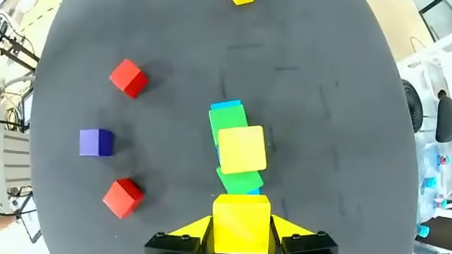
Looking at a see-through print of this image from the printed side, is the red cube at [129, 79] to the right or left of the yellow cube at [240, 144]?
Left

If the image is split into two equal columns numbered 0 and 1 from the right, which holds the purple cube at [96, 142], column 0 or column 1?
Column 1

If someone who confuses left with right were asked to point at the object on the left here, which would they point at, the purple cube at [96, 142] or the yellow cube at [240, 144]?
The yellow cube

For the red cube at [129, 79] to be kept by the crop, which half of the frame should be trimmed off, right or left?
Right

